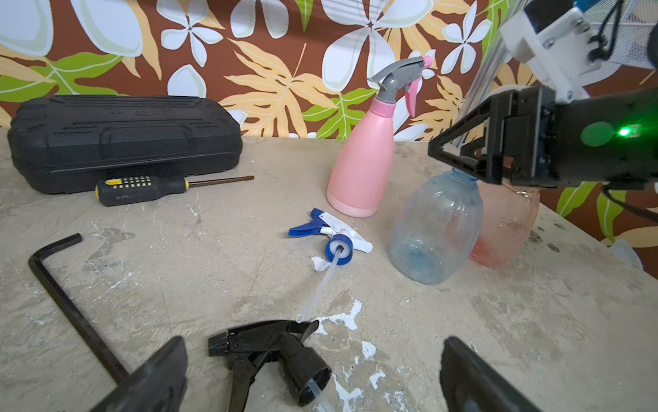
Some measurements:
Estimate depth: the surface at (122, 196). Roughly 0.293 meters from the viewpoint.
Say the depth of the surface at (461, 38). Estimated at 0.653 meters.
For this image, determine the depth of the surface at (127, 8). The depth is 0.379 meters.
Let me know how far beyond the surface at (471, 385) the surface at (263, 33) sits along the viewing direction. The surface at (263, 33) is farther by 0.396 meters.
